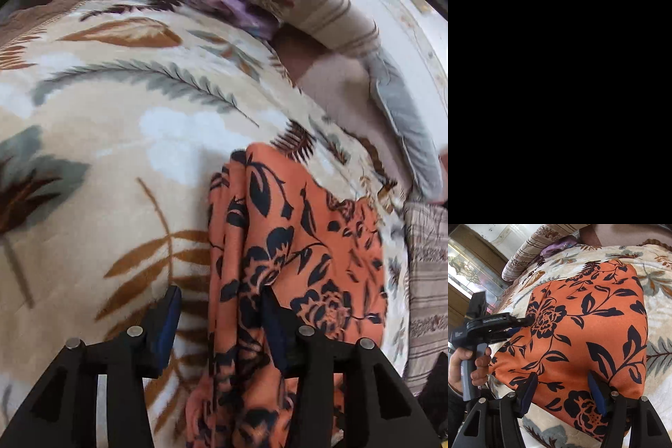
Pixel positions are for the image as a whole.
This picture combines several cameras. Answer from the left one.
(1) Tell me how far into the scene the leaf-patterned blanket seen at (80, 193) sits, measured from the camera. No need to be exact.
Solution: Close to 4 in.
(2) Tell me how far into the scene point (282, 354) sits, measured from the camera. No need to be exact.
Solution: Close to 3 in.
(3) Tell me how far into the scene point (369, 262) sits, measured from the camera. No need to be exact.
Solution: Close to 8 in.
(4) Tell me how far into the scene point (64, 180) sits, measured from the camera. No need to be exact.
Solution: Close to 4 in.
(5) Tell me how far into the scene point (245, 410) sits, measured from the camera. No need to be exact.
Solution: Close to 3 in.
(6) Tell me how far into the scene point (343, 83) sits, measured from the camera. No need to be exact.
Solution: Close to 15 in.
